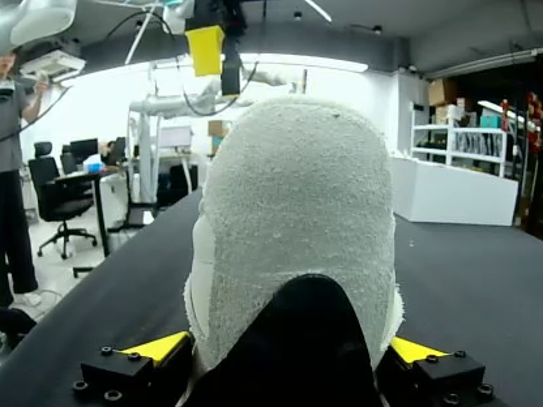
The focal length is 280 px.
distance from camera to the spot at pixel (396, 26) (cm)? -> 382.8 centimeters.
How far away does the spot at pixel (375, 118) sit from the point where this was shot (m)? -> 4.718 meters.
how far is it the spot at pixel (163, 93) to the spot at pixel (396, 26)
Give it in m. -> 4.306 meters.
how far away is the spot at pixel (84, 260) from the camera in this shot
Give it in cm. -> 199.0 centimeters.
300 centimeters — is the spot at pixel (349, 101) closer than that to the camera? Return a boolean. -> False
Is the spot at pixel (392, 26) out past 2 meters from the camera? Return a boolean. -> True
